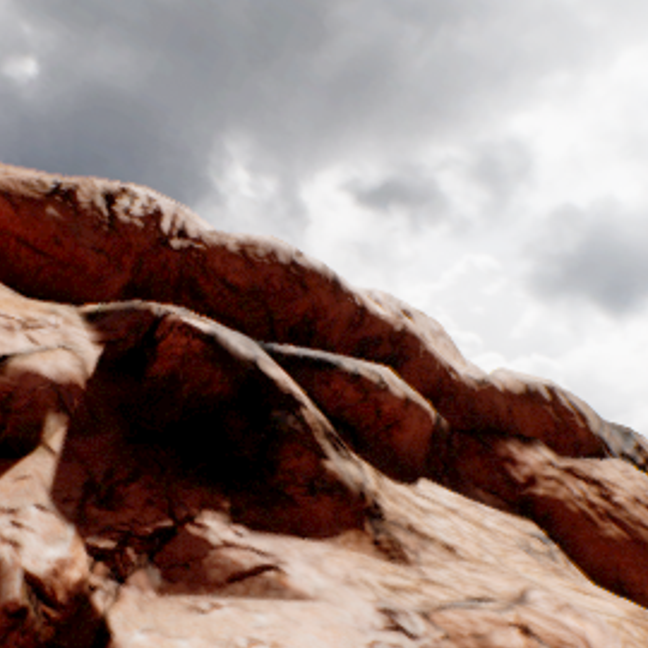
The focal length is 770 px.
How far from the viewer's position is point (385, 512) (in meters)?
21.7

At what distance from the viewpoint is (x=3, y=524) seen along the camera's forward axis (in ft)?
49.8

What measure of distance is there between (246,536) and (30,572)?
587cm

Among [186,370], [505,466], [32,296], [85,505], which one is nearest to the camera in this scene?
[85,505]

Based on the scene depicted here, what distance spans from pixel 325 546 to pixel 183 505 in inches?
154

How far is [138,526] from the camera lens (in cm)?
1775

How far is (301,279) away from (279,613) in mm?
15090

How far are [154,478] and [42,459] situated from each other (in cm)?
314

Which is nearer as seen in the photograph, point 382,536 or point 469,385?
point 382,536

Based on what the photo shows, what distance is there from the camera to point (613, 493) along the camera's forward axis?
31.3 m

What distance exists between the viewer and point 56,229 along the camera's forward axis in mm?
28062

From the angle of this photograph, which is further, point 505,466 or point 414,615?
point 505,466

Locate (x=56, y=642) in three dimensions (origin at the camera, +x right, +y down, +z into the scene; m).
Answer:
(-5.56, 6.62, 14.58)

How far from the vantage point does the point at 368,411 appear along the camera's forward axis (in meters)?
26.2

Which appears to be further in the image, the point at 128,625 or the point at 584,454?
the point at 584,454

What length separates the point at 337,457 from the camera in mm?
22388

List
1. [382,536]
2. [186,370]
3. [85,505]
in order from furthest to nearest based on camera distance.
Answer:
1. [186,370]
2. [382,536]
3. [85,505]

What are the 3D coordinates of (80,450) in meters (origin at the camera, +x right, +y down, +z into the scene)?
(-6.37, 3.28, 19.14)

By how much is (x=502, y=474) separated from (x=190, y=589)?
53.1 feet

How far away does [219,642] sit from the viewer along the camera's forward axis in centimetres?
1459

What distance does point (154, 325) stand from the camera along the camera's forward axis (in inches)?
916

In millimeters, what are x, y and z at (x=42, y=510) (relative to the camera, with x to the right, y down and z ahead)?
(-6399, 4199, 16294)

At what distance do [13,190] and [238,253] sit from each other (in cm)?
865
